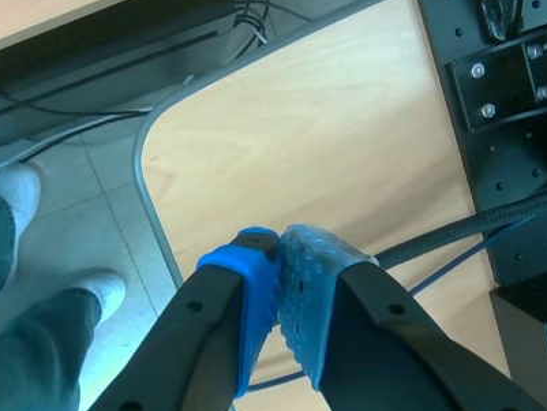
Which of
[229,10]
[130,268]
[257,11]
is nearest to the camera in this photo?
[229,10]

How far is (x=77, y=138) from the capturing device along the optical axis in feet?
3.507

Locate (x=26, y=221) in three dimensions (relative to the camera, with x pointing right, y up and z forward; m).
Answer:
(-0.495, -0.032, 1.037)

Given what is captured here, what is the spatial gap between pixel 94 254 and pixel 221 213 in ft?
2.561

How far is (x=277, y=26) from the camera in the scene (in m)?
1.088

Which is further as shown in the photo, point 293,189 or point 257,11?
point 257,11

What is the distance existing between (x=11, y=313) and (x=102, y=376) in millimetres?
239

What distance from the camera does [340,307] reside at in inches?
4.08

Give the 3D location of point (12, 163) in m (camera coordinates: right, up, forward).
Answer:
(-0.525, 0.086, 1.045)

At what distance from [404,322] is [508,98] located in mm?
363

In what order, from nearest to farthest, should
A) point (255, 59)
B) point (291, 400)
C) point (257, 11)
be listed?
point (255, 59), point (291, 400), point (257, 11)

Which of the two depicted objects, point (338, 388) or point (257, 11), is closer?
point (338, 388)

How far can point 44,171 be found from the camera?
1068 millimetres

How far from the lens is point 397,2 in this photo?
406mm

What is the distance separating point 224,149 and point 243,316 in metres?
0.307

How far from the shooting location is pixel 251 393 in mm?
435

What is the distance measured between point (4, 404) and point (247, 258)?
730 mm

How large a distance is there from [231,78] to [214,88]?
0.014 m

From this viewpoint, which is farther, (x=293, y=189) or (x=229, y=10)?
(x=229, y=10)

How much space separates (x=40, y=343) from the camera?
0.823m

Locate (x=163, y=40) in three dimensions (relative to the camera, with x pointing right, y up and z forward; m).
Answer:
(-0.118, 0.175, 0.569)

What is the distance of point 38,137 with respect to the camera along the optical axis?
41.14 inches

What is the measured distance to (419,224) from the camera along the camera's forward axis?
43.0cm
